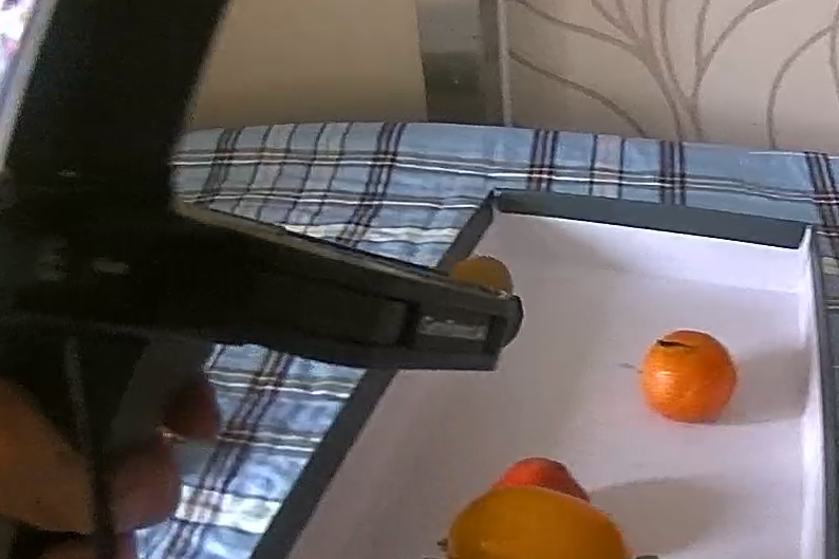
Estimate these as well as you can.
If the arm must stay on the far side of the small orange fruit near (689,377) from the large orange fruit near (536,558), which side of the small orange fruit near (689,377) should it be on, left or right?
Options: right | left
right

Turning the picture a quarter turn counterclockwise, is the small orange fruit near (689,377) then above or below the large orange fruit near (536,558)?
Options: above | below
above

If a function returns true when its first argument is nearer the camera, does `check(the small orange fruit near (689,377), the large orange fruit near (536,558))` return true?
Options: no | yes
no

Printing this photo line by line beginning at the top, would the large orange fruit near (536,558) start printing later than the small orange fruit near (689,377)?
Options: no | yes
yes

Sorting by position in the frame with the highest in the image listed first, which of the large orange fruit near (536,558) or the small orange fruit near (689,377) comes first?
Options: the small orange fruit | the large orange fruit
the small orange fruit

